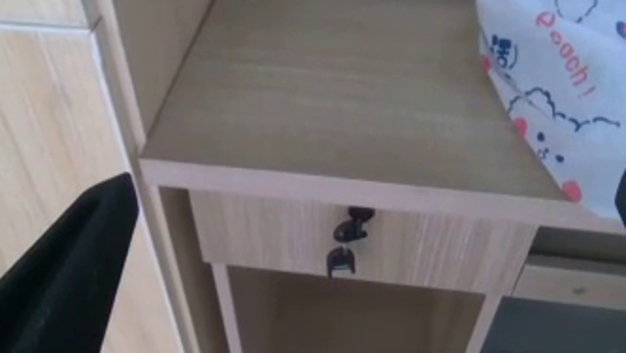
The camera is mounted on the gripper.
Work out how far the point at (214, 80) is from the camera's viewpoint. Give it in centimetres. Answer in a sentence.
That's 54.0cm.
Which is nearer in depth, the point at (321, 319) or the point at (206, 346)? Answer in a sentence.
It's the point at (206, 346).
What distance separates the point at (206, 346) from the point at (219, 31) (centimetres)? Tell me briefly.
Estimated: 36.0cm.
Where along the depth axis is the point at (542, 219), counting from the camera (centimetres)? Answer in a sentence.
It's roughly 45.9cm from the lens.
